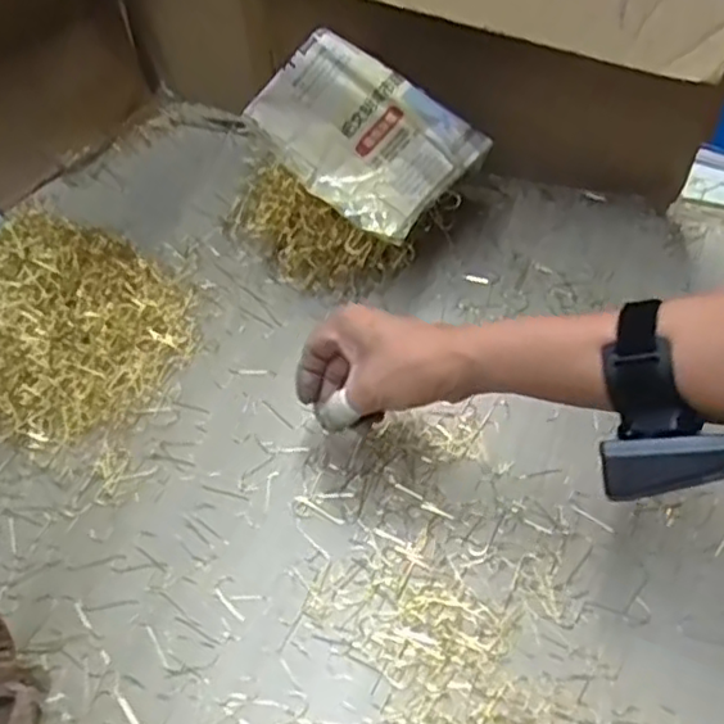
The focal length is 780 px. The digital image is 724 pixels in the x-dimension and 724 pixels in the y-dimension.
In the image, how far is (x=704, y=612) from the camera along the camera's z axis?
1.580ft

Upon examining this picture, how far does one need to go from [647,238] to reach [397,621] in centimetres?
40.0

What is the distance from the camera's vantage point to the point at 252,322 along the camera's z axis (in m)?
0.64

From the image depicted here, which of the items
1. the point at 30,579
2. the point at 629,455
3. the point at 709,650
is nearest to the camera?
the point at 629,455

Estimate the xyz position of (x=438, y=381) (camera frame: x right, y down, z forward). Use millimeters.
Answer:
(46, 12, 463)

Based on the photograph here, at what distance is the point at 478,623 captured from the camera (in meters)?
0.48

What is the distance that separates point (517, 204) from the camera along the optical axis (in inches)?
27.61

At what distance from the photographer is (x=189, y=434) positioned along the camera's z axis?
57.3 cm

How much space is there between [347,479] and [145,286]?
0.799 ft

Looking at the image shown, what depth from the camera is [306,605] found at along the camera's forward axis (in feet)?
1.63

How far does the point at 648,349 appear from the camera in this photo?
0.41m

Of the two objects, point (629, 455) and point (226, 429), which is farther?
point (226, 429)

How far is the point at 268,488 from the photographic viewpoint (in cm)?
54.4

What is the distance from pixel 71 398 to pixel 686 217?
1.762ft

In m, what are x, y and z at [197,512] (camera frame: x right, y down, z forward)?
(-0.114, 0.104, 0.537)

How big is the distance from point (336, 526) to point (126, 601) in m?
0.14

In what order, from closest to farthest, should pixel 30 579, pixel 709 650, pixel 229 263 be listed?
1. pixel 709 650
2. pixel 30 579
3. pixel 229 263

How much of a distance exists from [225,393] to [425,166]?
0.23 meters

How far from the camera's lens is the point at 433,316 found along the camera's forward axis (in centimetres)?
63.2

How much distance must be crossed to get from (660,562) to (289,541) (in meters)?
0.24

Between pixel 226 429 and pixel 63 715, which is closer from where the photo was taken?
pixel 63 715

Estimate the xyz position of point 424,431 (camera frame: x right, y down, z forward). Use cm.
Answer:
(4.5, 5.1, 56.5)
